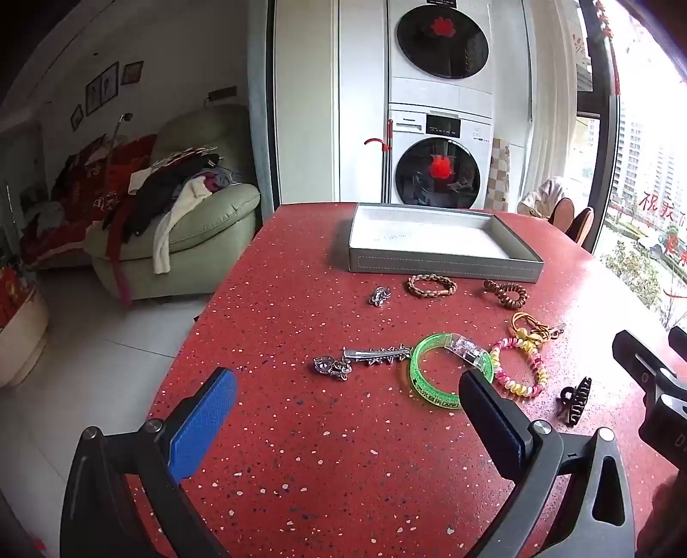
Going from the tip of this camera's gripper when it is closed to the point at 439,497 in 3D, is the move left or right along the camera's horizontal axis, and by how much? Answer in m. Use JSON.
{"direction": "right", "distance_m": 0.060}

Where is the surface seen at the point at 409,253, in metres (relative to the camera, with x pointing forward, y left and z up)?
(0.323, -0.079, 0.051)

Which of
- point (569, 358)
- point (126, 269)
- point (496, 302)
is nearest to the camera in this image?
point (569, 358)

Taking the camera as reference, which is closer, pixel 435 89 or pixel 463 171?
pixel 435 89

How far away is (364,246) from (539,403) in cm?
32.3

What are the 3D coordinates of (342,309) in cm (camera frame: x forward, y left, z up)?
(28.9, 0.4, -1.7)

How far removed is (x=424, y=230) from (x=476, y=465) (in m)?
0.406

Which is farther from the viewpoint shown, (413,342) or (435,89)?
(435,89)

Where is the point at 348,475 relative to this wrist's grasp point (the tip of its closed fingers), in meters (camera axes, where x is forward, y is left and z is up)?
(0.014, -0.002, -0.085)

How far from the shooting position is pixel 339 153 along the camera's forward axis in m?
1.316

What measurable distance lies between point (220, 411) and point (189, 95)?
8.082ft

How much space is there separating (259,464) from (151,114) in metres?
2.735

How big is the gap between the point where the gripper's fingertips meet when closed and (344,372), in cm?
8.6

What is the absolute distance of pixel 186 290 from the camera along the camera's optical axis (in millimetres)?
1043

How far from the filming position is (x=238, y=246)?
101.4cm

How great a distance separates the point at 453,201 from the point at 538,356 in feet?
4.502

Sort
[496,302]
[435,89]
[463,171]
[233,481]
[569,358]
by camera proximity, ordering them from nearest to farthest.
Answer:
1. [233,481]
2. [569,358]
3. [496,302]
4. [435,89]
5. [463,171]

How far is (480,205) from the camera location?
137.8 centimetres

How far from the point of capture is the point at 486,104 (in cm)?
101.5

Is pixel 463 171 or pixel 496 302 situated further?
pixel 463 171

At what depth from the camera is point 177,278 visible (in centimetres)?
99.4

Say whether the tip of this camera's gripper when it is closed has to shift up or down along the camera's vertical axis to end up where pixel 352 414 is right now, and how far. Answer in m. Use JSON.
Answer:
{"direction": "down", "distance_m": 0.056}

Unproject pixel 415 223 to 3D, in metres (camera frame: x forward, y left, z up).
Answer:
(0.495, -0.135, 0.137)

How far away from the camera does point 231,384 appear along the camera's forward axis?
0.337ft

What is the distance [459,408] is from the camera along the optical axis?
0.182 m

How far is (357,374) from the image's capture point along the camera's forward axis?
21.6 cm

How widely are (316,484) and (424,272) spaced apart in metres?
0.279
